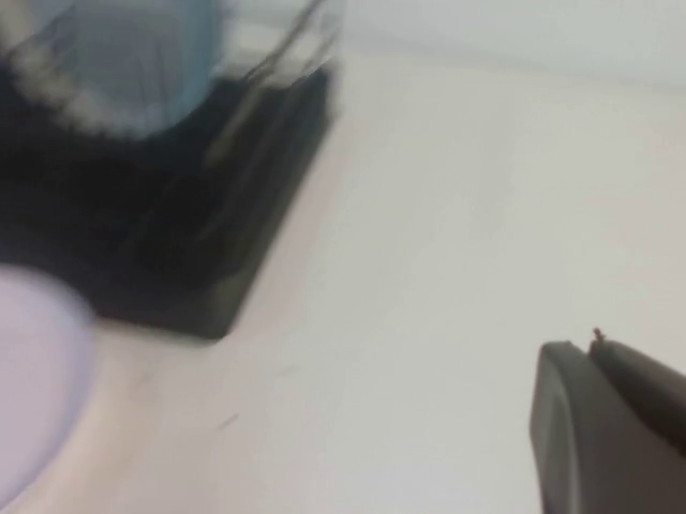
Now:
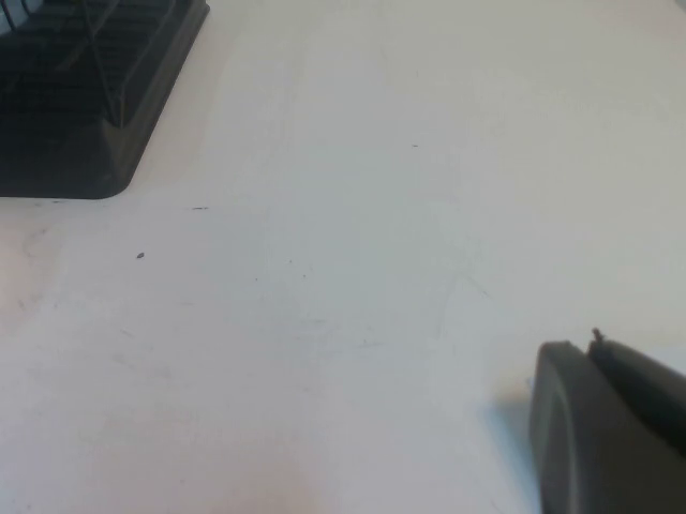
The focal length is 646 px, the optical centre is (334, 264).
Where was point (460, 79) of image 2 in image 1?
[560, 246]
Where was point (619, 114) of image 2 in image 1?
out of view
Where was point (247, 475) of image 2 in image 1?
out of view
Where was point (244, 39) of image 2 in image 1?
[357, 167]
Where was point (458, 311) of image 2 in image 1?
out of view
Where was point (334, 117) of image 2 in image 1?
[433, 275]
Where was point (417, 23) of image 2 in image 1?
[524, 168]
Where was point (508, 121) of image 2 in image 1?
[604, 307]
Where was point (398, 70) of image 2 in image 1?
[500, 225]
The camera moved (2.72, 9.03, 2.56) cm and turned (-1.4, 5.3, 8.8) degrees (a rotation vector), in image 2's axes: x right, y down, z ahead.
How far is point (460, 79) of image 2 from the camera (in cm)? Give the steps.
In image 1: (560, 246)
Lens distortion: small
Corrected for the turn = (560, 246) rotated by (1.4, -5.3, -8.8) degrees = (489, 202)
Disparity in y = 202 − 79 = 123 px
Pixels from centre = 202 − 264 = -62 px
Depth = (focal length × move down − pixels from centre × move ahead) ÷ disparity = (646 × 9.03 − (-62) × 2.56) ÷ 123 = (5833.38 − (-158.72)) ÷ 123 = 5992.1 ÷ 123 = 48.7 cm
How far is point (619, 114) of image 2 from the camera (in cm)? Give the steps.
In image 1: out of view, so can't triangulate
Depth by eye ≈ 45.0 cm
